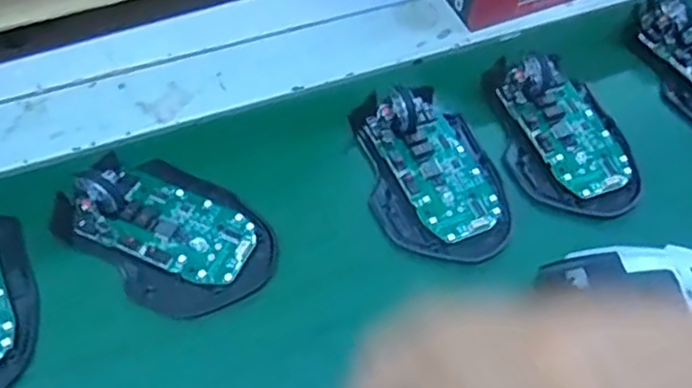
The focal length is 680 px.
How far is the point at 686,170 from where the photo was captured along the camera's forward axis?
1.361ft

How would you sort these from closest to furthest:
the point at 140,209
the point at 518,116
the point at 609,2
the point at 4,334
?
the point at 4,334
the point at 140,209
the point at 518,116
the point at 609,2

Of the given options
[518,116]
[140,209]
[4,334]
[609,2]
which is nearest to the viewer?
[4,334]

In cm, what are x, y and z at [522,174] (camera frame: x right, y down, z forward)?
(10.2, -1.1, 39.1)

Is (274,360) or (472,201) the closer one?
(274,360)

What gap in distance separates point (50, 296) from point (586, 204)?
0.951ft

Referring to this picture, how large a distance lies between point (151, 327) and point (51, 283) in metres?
0.058

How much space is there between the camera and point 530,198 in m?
0.382

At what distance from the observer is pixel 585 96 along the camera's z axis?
1.400ft

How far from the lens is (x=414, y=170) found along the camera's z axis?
1.249ft

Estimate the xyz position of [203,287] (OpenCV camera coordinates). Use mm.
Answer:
(-72, 47, 342)

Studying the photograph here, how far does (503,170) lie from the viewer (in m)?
0.392

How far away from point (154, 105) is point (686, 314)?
1.018 ft

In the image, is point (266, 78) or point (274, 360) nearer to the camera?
point (274, 360)

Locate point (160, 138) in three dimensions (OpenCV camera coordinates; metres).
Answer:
(-0.109, -0.033, 0.395)

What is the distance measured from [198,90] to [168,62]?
3.3cm

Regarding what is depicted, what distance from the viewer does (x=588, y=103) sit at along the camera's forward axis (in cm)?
42.1

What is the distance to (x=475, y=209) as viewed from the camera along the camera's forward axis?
0.370 meters

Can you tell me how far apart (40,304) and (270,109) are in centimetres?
17.1

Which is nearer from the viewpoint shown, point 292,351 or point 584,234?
point 292,351

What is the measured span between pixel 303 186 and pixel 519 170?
12.5cm

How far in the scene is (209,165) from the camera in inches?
15.30

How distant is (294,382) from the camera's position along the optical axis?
0.323 metres
